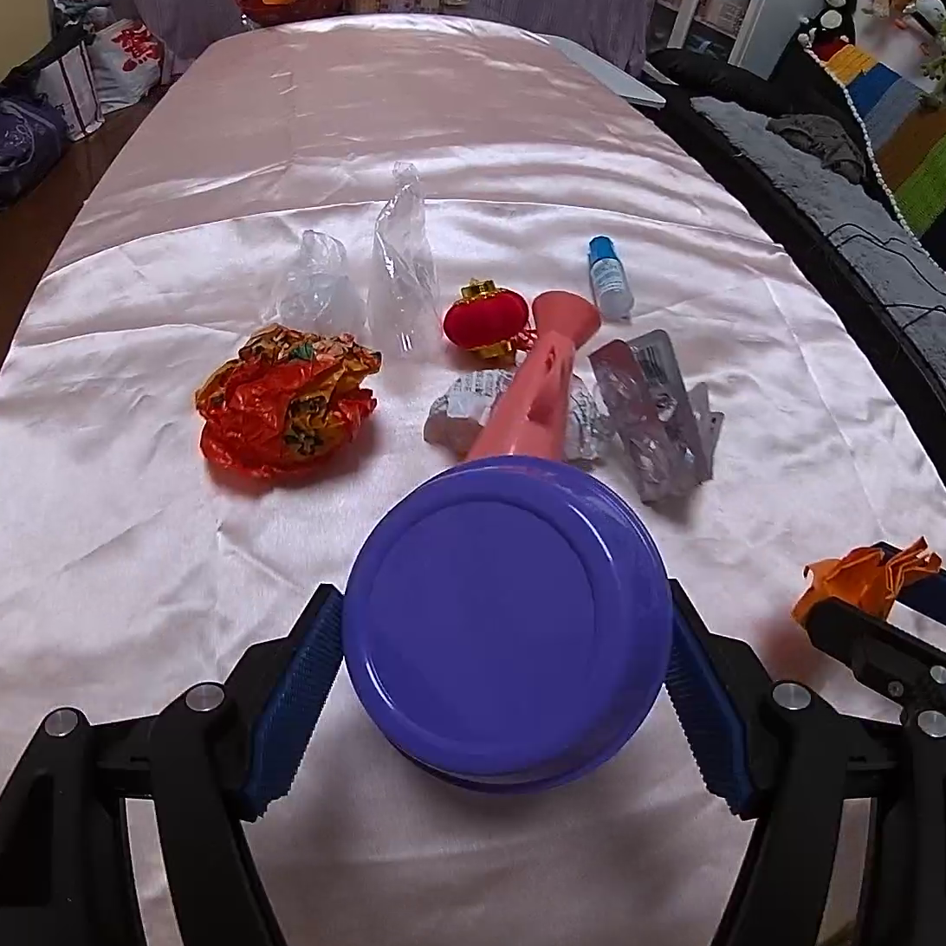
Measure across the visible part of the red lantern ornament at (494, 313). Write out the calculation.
True size ≈ 3.1 cm
Edge pixels: (476, 353), (506, 289)
Apparent size = √((506 − 476)² + (353 − 289)²) = 71 px
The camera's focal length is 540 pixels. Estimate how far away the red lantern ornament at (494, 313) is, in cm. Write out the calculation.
Distance from the camera = focal length × true size ÷ apparent size = 540 × 3.1 ÷ 71 = 23.6 cm
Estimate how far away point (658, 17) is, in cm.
161.7
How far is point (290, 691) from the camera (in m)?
0.08
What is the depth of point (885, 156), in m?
1.05
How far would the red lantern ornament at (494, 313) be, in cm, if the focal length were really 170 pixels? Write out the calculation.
Distance from the camera = focal length × true size ÷ apparent size = 170 × 3.1 ÷ 71 = 7.4 cm
